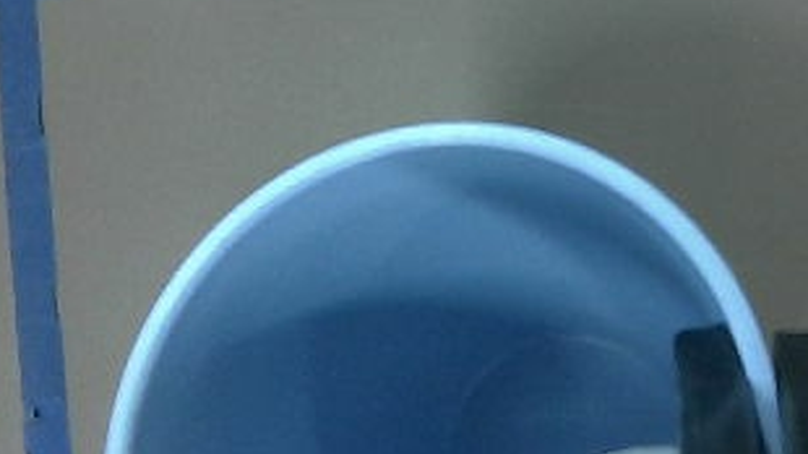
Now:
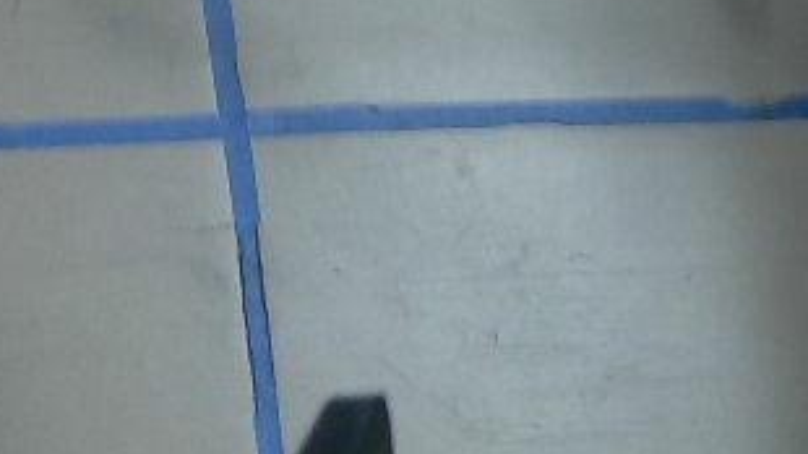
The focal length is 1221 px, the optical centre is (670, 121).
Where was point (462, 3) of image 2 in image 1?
out of view
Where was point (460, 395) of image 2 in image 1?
out of view
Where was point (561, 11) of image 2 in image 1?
out of view
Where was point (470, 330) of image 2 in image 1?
out of view
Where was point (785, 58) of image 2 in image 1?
out of view
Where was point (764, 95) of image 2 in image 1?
out of view
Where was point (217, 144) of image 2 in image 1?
out of view
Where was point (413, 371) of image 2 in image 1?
out of view
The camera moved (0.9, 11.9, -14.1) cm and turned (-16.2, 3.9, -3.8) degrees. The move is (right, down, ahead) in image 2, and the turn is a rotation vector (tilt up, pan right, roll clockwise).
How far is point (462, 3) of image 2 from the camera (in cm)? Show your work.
Match in image 1: out of view, so can't triangulate
Depth by eye ≈ 42.3 cm
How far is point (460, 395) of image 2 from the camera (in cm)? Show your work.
Match in image 1: out of view, so can't triangulate
Depth by eye ≈ 46.0 cm
